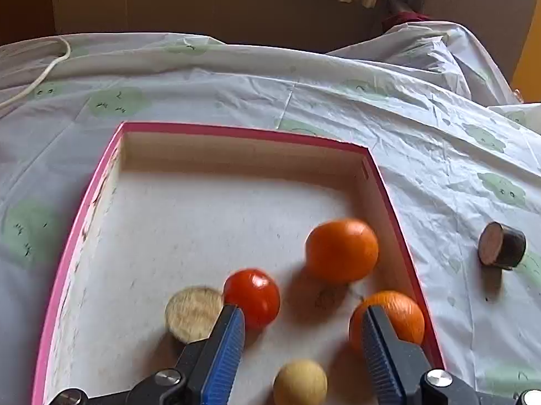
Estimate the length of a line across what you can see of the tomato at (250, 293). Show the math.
Real size ~ 3.0 cm
Edge pixels: (232, 274), (274, 318)
Apparent size = sqrt((274 - 232)**2 + (318 - 274)**2) = 61 px
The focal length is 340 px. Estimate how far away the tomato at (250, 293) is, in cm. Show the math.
Distance from the camera = focal length * real size / apparent size = 340 * 3.0 / 61 = 16.7 cm
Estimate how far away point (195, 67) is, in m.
0.326
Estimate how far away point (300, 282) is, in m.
0.197
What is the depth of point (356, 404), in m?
0.156
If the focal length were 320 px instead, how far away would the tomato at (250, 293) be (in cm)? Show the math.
Distance from the camera = focal length * real size / apparent size = 320 * 3.0 / 61 = 15.7 cm
